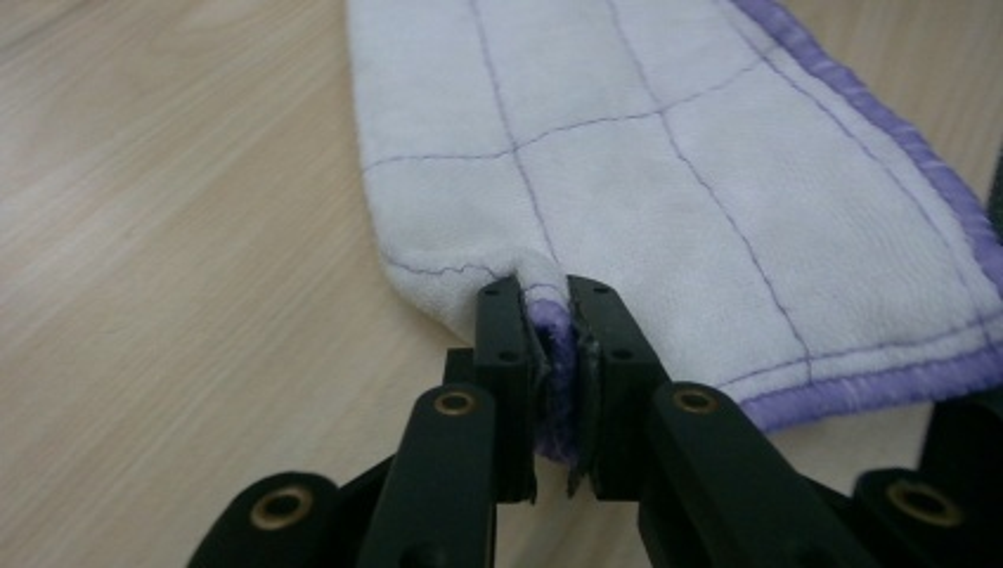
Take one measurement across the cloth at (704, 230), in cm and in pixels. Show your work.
Real size ≈ 13.5 cm
Opposite edges: (377, 230), (989, 230)
Size in the image = 989 - 377 = 612 px
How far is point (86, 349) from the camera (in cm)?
12.6
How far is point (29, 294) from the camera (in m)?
0.135
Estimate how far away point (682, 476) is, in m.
0.057
